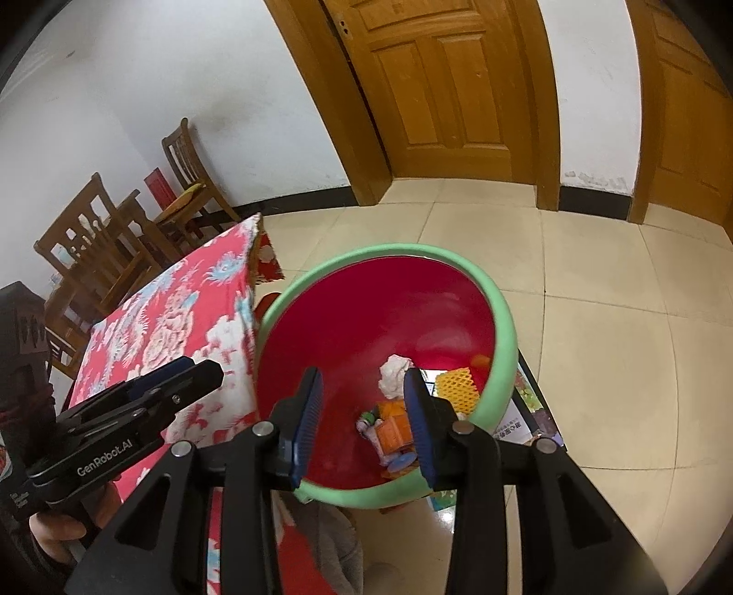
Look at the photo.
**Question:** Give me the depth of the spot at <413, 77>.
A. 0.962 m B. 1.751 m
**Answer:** A

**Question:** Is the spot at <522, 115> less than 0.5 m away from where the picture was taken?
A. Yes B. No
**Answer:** B

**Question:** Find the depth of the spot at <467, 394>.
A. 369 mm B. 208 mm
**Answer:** A

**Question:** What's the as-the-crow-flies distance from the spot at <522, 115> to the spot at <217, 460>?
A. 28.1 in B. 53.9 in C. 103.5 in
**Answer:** B

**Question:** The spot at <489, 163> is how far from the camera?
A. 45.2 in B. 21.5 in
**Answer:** A

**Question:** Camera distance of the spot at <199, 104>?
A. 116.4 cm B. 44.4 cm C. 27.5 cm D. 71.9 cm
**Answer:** A

